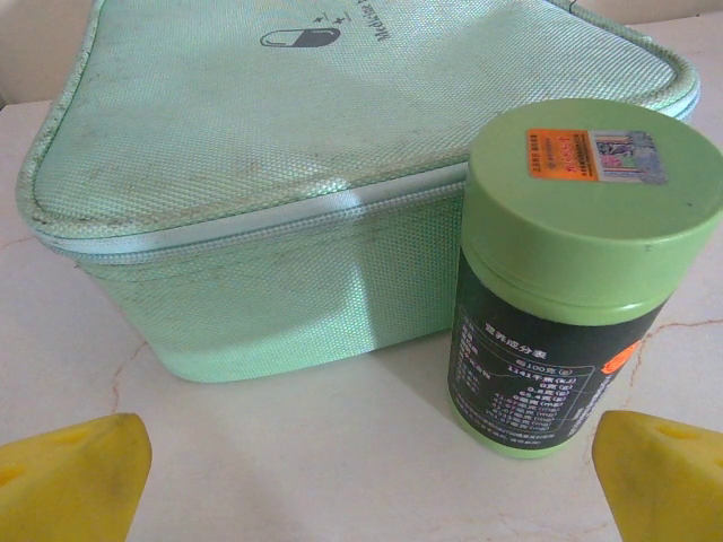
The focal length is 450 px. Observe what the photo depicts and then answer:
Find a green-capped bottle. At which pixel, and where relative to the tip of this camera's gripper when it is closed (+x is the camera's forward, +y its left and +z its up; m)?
[572,271], offset (-0.012, -0.037, 0.035)

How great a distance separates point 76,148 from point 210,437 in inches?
4.40

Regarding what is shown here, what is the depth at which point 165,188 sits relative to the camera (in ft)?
0.397

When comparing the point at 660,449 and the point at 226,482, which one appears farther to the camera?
the point at 226,482

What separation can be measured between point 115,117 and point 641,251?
162mm

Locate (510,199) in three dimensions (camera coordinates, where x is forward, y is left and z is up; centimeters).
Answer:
(8.3, -2.8, 1.3)

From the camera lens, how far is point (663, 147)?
0.291 ft

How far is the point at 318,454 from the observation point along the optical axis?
0.526 ft

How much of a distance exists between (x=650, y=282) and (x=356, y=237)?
0.237 feet

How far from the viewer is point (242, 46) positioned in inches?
7.23

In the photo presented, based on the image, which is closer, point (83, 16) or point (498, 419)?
point (498, 419)

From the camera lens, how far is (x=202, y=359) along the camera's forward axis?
163mm

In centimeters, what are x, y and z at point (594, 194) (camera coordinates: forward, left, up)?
(8.2, -4.3, 1.4)

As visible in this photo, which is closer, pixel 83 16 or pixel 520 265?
pixel 520 265

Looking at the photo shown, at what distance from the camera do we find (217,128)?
140 mm

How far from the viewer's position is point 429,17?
18.4 cm

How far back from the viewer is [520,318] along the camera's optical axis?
0.098 metres

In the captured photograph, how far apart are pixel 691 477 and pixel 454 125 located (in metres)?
0.098
